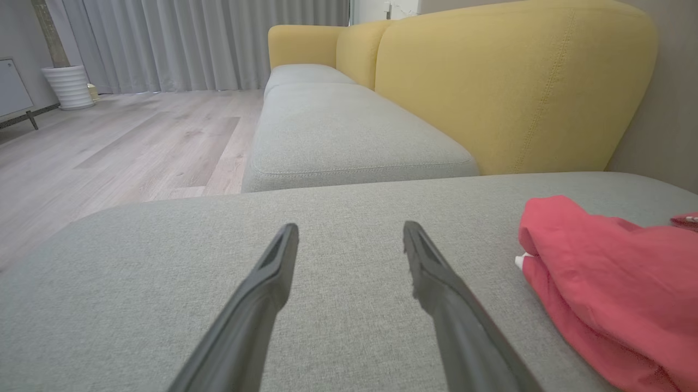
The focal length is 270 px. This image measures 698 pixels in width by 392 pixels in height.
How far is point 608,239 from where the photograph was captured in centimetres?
17.6

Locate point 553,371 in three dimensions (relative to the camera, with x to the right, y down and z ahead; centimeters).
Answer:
(14.1, 11.3, 17.7)

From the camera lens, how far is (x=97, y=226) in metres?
0.325

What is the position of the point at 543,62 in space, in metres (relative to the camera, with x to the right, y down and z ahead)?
(0.390, -0.293, 0.518)

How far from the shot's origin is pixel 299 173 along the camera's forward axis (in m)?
0.547

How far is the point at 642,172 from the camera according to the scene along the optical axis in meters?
0.604

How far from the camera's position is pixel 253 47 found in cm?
312.9

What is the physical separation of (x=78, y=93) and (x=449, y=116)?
3335mm

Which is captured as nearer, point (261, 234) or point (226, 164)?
point (261, 234)

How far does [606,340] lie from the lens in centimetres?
17.1

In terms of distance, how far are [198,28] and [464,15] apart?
3287mm

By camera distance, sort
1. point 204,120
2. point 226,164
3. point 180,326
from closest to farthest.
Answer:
point 180,326, point 226,164, point 204,120

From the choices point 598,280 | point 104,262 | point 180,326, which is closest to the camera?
point 598,280

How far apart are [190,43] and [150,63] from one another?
1.769ft

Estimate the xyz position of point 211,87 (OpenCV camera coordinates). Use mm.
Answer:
(-1701, -1491, 3240)

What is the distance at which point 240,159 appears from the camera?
1439mm

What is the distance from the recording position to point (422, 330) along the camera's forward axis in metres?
0.201

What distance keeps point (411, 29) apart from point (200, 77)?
3058 millimetres

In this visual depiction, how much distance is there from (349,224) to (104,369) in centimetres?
23.9

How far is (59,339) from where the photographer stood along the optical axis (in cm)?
19.1

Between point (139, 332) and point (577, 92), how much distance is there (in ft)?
2.537

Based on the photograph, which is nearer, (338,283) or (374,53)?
(338,283)

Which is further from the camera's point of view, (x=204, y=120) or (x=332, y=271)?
(x=204, y=120)
